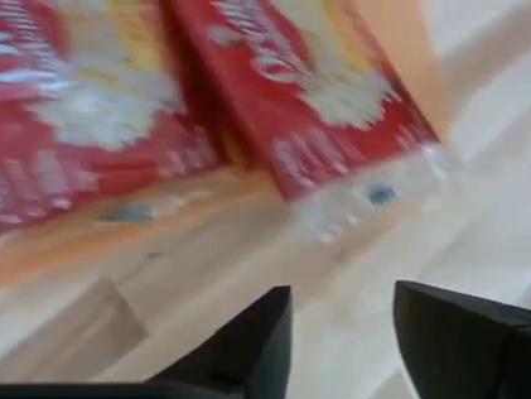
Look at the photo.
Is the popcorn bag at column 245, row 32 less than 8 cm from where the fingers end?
No

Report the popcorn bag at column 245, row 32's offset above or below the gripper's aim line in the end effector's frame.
Up by 8.0 cm

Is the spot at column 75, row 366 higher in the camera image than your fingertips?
No

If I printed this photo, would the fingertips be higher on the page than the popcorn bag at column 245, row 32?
No

